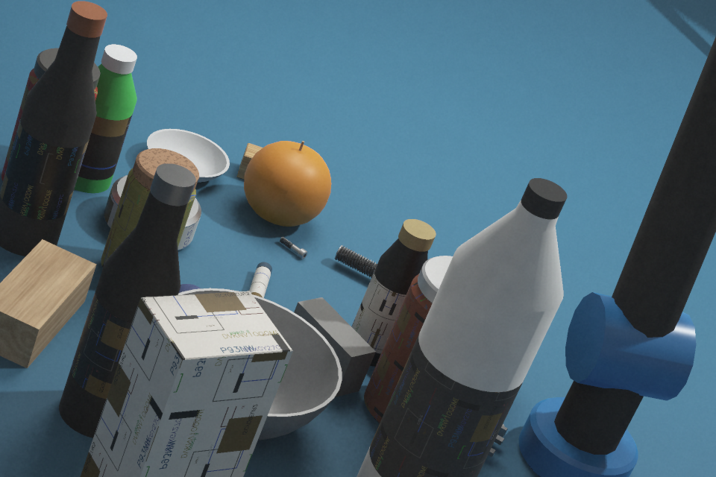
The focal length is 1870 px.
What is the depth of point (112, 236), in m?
1.625
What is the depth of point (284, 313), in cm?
158.3
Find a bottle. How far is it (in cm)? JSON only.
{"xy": [474, 345], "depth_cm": 138.8}
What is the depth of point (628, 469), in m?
1.608
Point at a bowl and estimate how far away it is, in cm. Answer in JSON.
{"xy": [194, 150], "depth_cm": 185.9}
